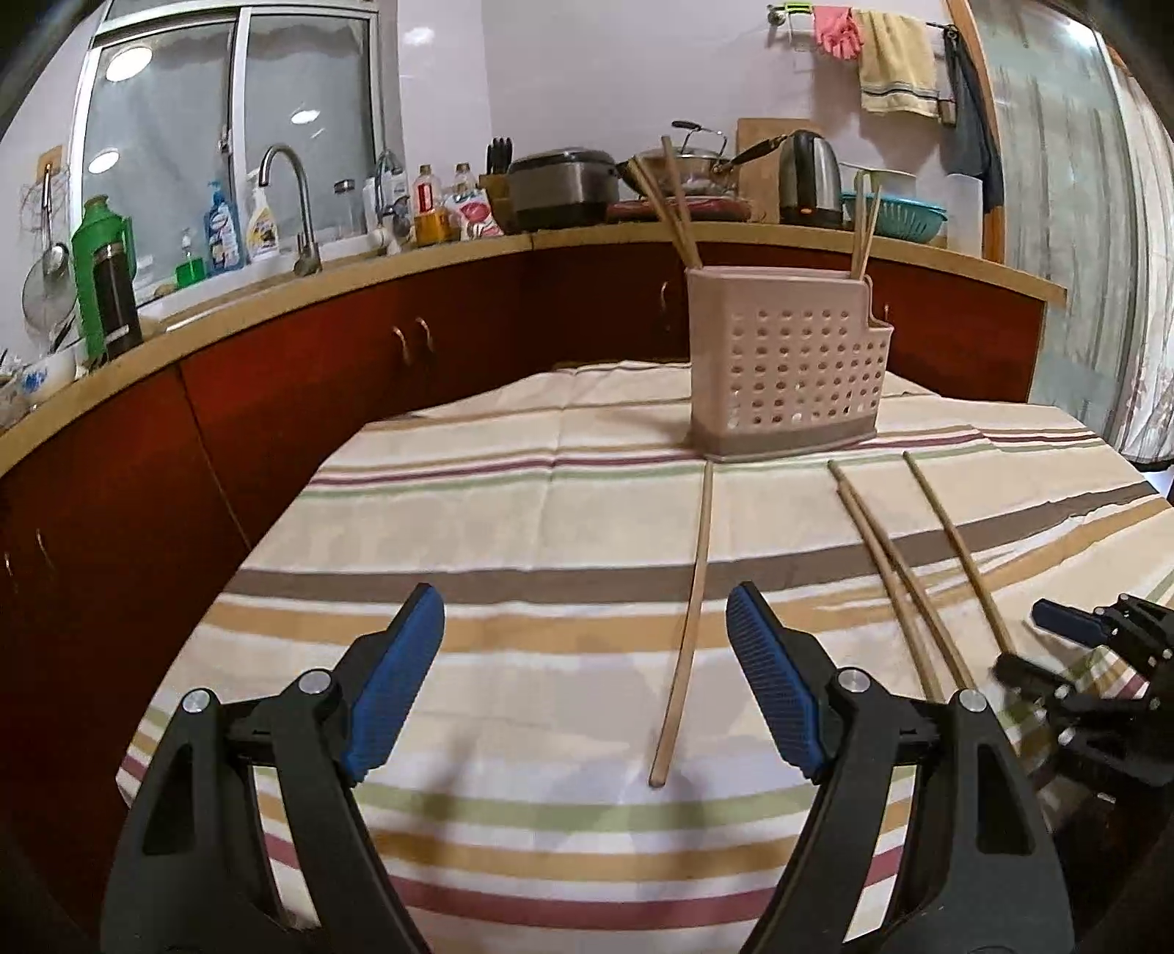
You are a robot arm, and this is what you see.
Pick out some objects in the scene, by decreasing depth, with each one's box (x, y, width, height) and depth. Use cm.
- rice cooker: [508, 147, 111, 84]; 97.2 cm
- metal faucet: [258, 143, 64, 134]; 86.4 cm
- teal plastic basket: [842, 189, 106, 55]; 70.4 cm
- electric kettle: [779, 130, 64, 99]; 70.0 cm
- pink plastic basket: [688, 266, 204, 194]; 30.9 cm
- wooden chopstick: [630, 156, 61, 111]; 29.2 cm
- wooden chopstick: [829, 461, 148, 228]; 18.9 cm
- wooden chopstick: [649, 460, 65, 329]; 15.8 cm
- wooden chopstick: [837, 482, 107, 220]; 15.4 cm

